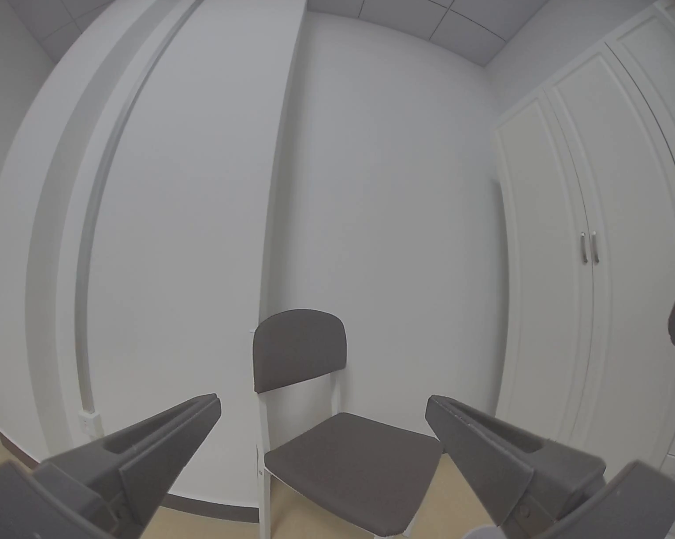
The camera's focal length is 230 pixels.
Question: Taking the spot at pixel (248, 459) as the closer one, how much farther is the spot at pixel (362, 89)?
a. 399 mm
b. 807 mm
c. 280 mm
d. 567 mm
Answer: d.

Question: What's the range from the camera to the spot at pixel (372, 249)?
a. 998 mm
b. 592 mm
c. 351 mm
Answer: a.

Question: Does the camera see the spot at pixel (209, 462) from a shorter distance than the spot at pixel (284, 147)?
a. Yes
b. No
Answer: a.

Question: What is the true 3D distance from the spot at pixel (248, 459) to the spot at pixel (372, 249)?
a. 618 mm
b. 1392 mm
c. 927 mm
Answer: c.

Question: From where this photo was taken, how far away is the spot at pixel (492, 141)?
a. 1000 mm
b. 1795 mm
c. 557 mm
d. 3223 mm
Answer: a.

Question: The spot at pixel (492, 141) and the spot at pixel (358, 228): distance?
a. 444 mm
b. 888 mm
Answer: b.

